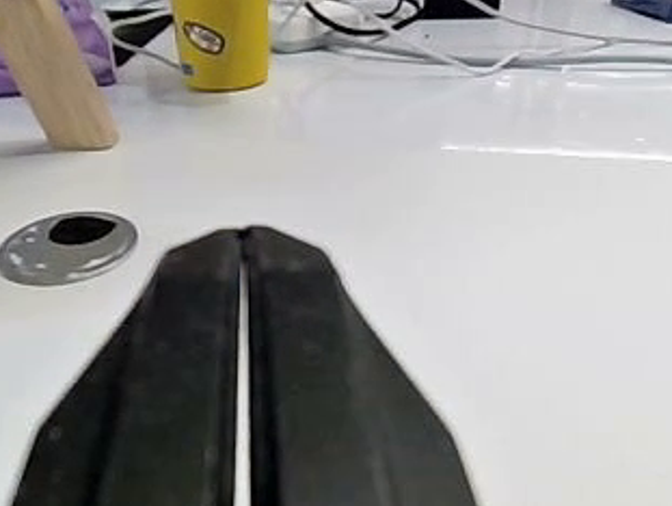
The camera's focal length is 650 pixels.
**How far away does the surface at x=394, y=210 sit from the point where this was shot? A rough figure will do. Don't use digits.**
Three hundred one millimetres.

**Need to know the nearer one: the surface at x=18, y=68 or the surface at x=294, y=273.**
The surface at x=294, y=273.

**State how much farther from the camera the surface at x=662, y=137 is than the surface at x=27, y=215. A rough figure will do. Don't use digits.**
Eighty-five millimetres.

**farther from camera: the surface at x=50, y=459 than the surface at x=111, y=74?**
No.

